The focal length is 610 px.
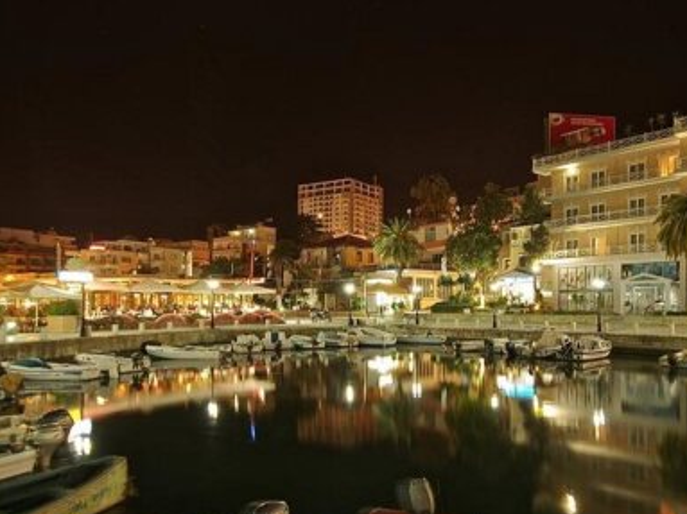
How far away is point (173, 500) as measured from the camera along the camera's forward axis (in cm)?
1238

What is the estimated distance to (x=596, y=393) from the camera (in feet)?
77.1

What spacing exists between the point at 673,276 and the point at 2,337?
149 ft

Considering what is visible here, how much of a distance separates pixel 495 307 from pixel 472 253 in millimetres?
5867

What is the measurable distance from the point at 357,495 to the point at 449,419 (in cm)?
799

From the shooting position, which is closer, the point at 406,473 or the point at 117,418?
the point at 406,473

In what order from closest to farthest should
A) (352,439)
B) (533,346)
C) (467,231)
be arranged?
(352,439)
(533,346)
(467,231)

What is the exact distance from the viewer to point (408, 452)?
15841 millimetres

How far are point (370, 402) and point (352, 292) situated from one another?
1912 inches

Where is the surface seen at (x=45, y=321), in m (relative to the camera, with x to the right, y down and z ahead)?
(-19.75, 4.48, 44.22)

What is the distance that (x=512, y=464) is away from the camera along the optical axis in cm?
1418

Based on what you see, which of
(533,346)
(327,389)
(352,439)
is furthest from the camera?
(533,346)

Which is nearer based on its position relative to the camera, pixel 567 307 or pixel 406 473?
pixel 406 473

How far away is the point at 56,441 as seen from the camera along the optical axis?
15.9 meters

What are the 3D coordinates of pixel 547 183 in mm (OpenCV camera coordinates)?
(25217, -9063, 73493)

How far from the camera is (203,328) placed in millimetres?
46574

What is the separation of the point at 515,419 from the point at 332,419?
6044 millimetres

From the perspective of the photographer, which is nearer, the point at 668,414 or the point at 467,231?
the point at 668,414

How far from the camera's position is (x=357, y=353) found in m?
42.7

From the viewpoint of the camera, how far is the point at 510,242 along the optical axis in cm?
6719

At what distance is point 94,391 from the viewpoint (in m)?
27.4

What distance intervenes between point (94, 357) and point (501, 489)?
2450 cm

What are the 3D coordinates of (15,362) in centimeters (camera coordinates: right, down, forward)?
(-1424, 474, 2895)
